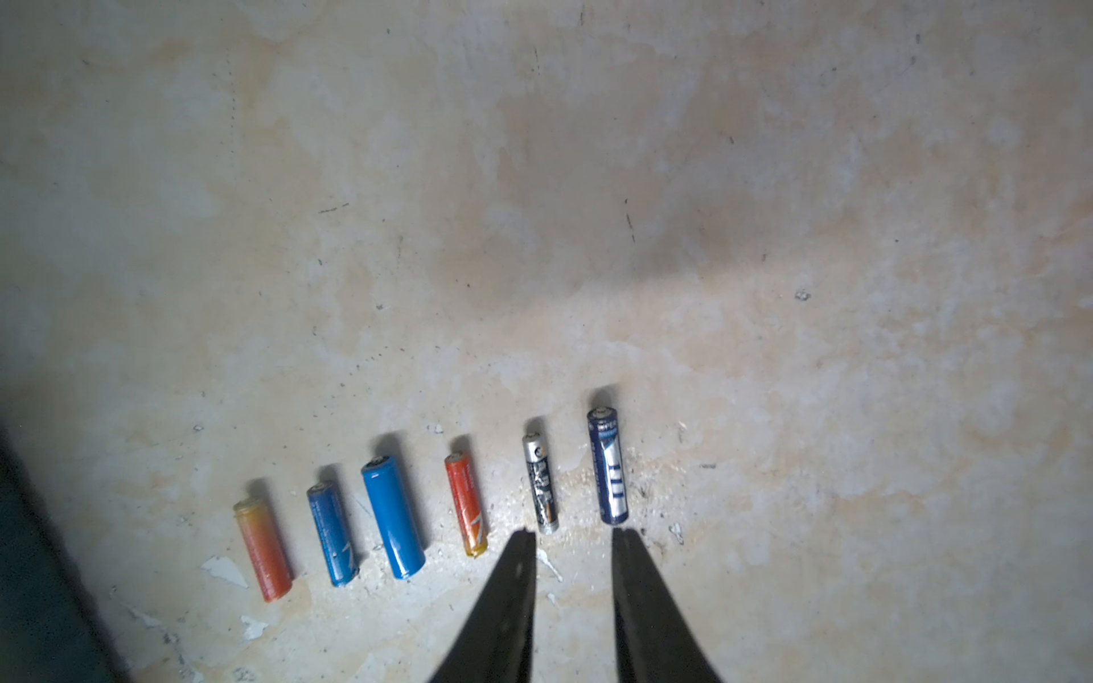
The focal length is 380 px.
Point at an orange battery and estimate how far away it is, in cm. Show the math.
Location: (252, 510)
Endpoints: (247, 498), (281, 596)
Apparent span = sqrt((281 - 247)^2 + (596 - 498)^2) = 104 px
Physical span: about 4.3 cm
Distance from the camera = focal length * physical span / apparent span = 380 * 4.3 / 104 = 15.7 cm
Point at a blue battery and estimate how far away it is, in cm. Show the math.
Location: (381, 470)
Endpoints: (376, 458), (411, 574)
Apparent span = sqrt((411 - 376)^2 + (574 - 458)^2) = 121 px
Physical span: about 5.0 cm
Distance from the camera = focal length * physical span / apparent span = 380 * 5.0 / 121 = 15.7 cm
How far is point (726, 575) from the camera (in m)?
0.192
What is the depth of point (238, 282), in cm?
15.9
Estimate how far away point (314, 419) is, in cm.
16.8
